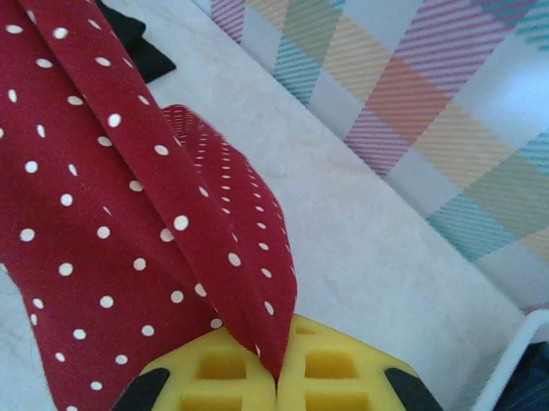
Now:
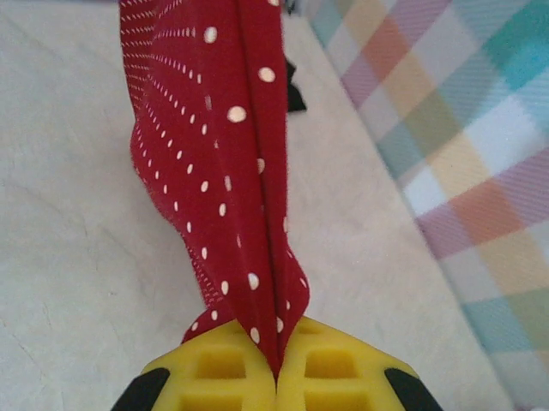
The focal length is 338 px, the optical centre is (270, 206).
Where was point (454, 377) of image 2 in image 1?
[439, 304]
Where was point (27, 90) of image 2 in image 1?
out of view
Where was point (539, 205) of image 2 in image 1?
[456, 63]
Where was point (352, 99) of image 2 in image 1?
[231, 35]
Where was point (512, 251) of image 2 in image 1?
[452, 134]
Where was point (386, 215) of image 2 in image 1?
[307, 150]
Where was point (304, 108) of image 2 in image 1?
[173, 67]
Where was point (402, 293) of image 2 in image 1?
[350, 232]
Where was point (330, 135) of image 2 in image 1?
[214, 85]
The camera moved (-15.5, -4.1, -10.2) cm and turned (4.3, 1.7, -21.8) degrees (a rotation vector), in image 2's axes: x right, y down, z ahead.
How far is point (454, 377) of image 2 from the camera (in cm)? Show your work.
In image 1: (439, 304)
Lens distortion: small
With the camera's turn undone = (439, 304) rotated by (-4.3, -1.7, 21.8) degrees = (378, 386)
Shift in x = 378 − 454 = -76 px
Pixels from centre = 378 − 270 = 108 px
Depth = (focal length × move right − pixels from centre × move ahead) ÷ shift = (338 × (-15.5) − 108 × (-10.2)) ÷ (-76) = (-5239 − (-1101.6)) ÷ (-76) = -4137.4 ÷ (-76) = 54.4 cm
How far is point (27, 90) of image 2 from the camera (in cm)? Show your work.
In image 1: out of view, so can't triangulate
Estimated depth ≈ 49.1 cm
